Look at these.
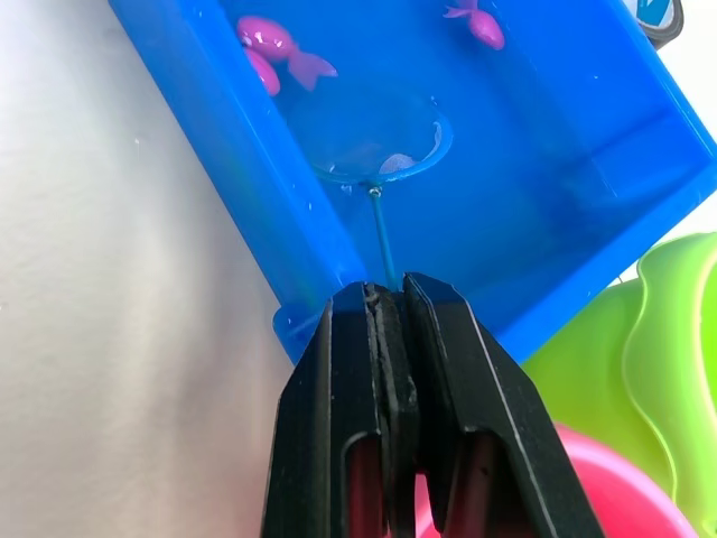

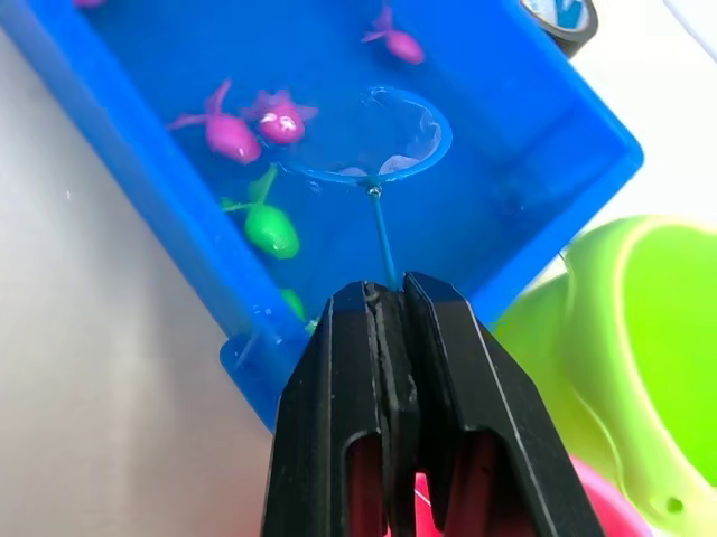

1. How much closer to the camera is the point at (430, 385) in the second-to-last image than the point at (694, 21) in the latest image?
43.5 cm
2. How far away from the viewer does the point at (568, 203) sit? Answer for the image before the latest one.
about 24.4 cm
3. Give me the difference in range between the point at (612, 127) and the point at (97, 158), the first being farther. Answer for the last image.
about 3.6 cm
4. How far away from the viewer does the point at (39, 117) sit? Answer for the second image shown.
about 18.6 cm
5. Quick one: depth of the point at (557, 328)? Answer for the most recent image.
about 16.8 cm
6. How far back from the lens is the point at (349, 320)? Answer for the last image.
about 7.1 cm
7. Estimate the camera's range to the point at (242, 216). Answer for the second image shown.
about 18.7 cm
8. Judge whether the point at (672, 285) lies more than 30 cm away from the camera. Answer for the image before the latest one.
no
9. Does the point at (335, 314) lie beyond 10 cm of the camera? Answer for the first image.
no
